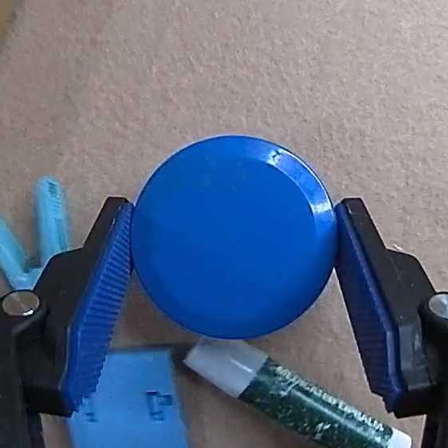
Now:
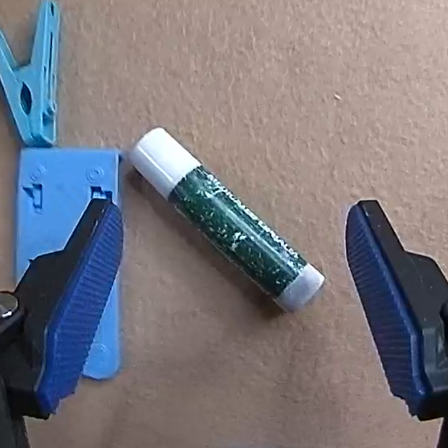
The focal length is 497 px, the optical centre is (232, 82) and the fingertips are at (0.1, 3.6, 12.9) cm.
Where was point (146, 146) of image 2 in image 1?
[201, 352]
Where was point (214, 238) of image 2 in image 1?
[295, 431]
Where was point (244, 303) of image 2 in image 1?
out of view
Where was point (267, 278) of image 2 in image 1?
out of view
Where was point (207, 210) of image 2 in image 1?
[284, 408]
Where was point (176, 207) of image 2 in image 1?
[247, 405]
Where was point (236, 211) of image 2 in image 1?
[314, 400]
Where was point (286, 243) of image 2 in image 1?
[369, 418]
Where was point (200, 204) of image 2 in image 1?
[275, 403]
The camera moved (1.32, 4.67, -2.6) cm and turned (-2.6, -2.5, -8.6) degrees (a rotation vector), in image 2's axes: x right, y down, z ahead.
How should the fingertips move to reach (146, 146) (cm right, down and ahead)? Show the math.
In image 1: (201, 352)
Lens distortion: too large to triangulate
Estimated depth ≈ 15.1 cm
Right of the camera = (x − centre x) × depth ÷ focal length = (146 − 232) × 15.1 ÷ 497 = -2.6 cm
Down from the camera = (y − centre y) × depth ÷ focal length = (146 − 82) × 15.1 ÷ 497 = 1.9 cm
From the fingertips = (right, down, depth) − fingertips = (-2.6, 1.9, 15.1) − (0.1, 3.6, 12.9) = (-2.7, -1.7, 2.2) cm
Between the fingers? no
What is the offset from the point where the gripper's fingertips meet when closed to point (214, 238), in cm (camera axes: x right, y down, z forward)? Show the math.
In image 1: (295, 431)
Lens distortion: too large to triangulate
Estimated depth ≈ 14.1 cm
Right of the camera ≈ -0.5 cm
Down from the camera ≈ 4.6 cm
From the fingertips = (right, down, depth) − fingertips = (-0.5, 4.6, 14.1) − (0.1, 3.6, 12.9) = (-0.6, 1.0, 1.2) cm
Between the fingers? maybe
